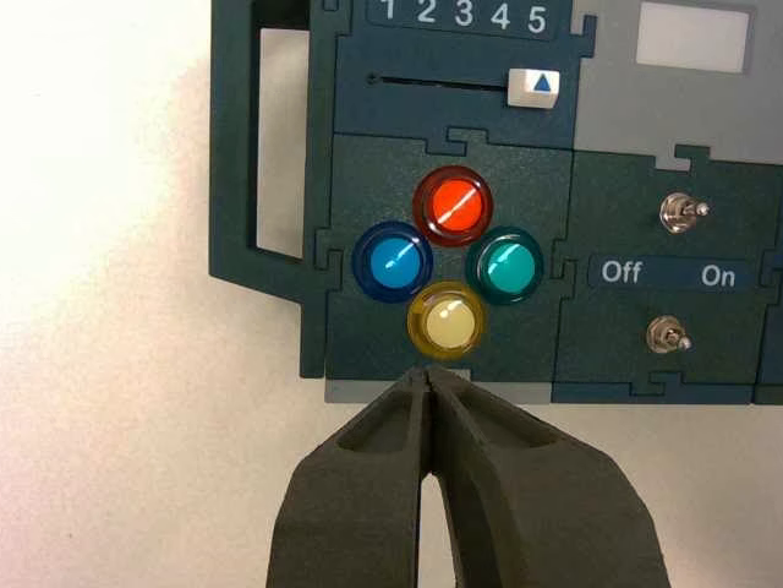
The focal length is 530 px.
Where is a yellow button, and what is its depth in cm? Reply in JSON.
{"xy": [444, 321], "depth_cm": 19.9}
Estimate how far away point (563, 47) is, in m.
0.20
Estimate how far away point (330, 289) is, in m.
0.20
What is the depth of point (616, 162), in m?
0.20
